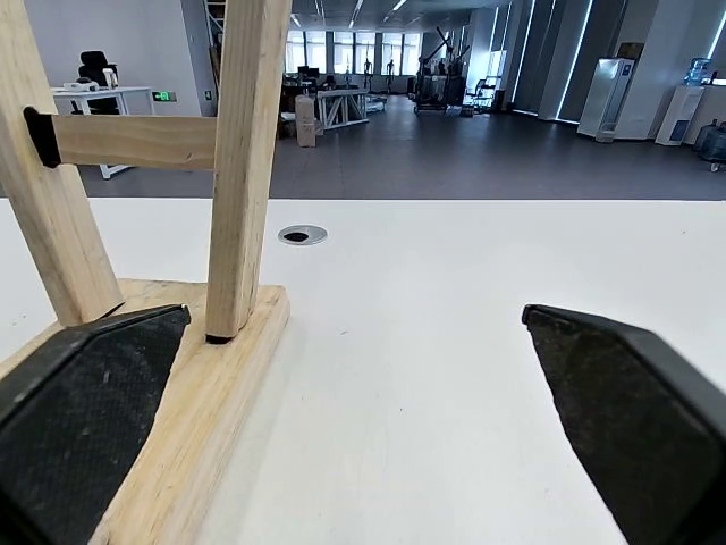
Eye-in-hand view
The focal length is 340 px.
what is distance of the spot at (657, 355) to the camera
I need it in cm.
about 5.7 cm

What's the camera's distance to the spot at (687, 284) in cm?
about 32.6 cm

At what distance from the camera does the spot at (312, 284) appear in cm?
about 32.0 cm

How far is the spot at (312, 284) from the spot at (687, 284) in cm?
about 35.6 cm

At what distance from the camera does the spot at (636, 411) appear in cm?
about 6.0 cm

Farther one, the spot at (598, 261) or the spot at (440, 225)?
the spot at (440, 225)

